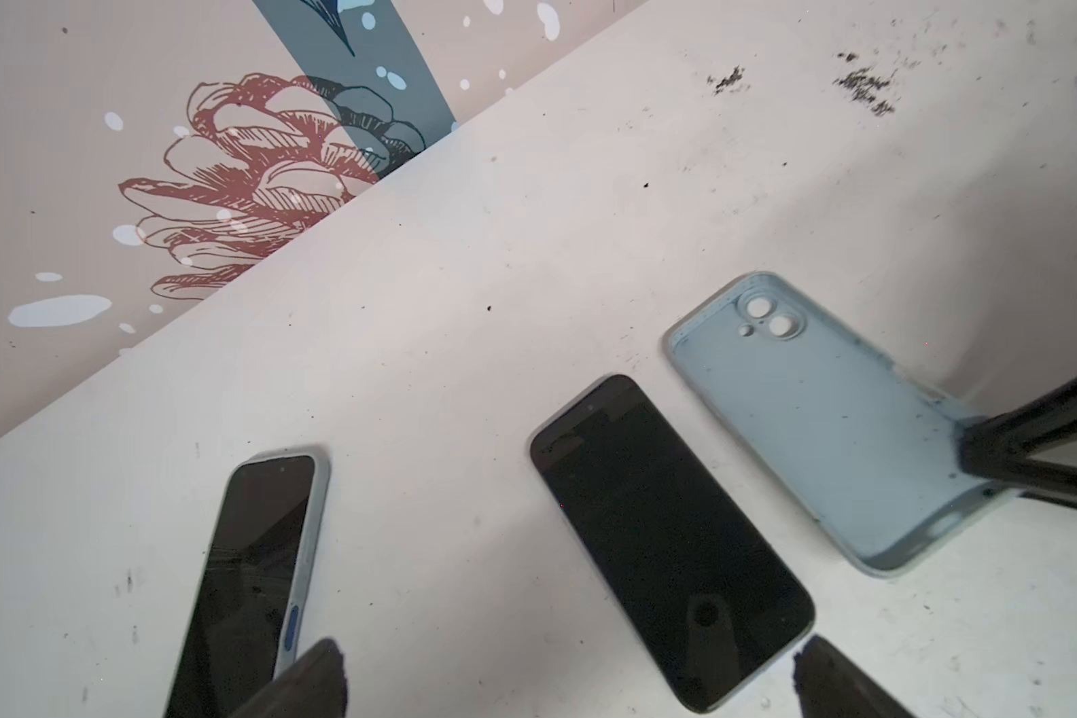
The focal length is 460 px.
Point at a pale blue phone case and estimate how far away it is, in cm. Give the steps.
Position in the image: (852, 434)
Edge pixels: (774, 474), (893, 365)
Span in the image = √((893 - 774)² + (474 - 365)²) = 161 px
Actual span ≈ 8.1 cm
Depth = focal length · actual span / span in the image = 460 · 8.1 / 161 = 23.1 cm
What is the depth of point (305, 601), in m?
0.269
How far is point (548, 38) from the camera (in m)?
0.418
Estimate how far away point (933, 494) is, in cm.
20.3
